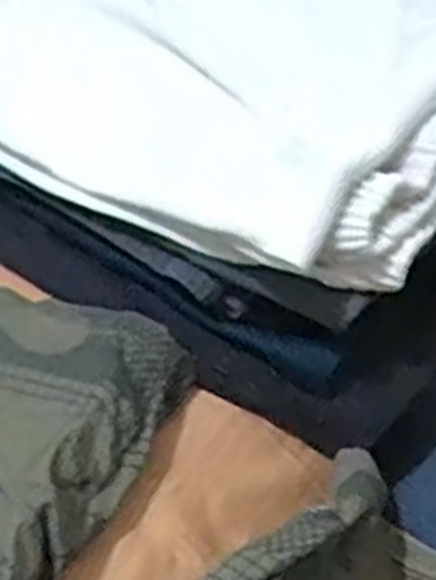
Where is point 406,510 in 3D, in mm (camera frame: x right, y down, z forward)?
(96, 112, 469)

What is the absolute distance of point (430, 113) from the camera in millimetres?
399

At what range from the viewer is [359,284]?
0.389 metres

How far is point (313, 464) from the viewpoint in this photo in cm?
45.3

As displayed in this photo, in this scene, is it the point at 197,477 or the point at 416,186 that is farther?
the point at 197,477

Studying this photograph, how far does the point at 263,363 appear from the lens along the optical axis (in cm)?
43.5

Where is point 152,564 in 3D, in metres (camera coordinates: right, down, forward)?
(-0.028, 0.120, 0.397)

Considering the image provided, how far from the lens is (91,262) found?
0.473 meters

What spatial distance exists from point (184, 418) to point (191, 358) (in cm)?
2.9

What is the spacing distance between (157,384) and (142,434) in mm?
25

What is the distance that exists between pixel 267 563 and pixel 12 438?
13.0 cm

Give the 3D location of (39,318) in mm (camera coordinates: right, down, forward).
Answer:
(-86, 14, 449)

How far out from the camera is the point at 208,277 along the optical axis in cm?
42.0

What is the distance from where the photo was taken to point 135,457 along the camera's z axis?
0.403 meters

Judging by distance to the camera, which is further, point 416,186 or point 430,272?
point 430,272

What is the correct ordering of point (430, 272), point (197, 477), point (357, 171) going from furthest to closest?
point (430, 272), point (197, 477), point (357, 171)

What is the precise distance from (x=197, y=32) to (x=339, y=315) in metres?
0.163

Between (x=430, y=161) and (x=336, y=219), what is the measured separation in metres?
0.053

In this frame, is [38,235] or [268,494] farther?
[38,235]

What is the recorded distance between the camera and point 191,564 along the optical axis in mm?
407

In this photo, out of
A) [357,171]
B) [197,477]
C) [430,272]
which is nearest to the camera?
[357,171]

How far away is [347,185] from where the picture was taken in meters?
0.371

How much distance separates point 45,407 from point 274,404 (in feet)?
0.353
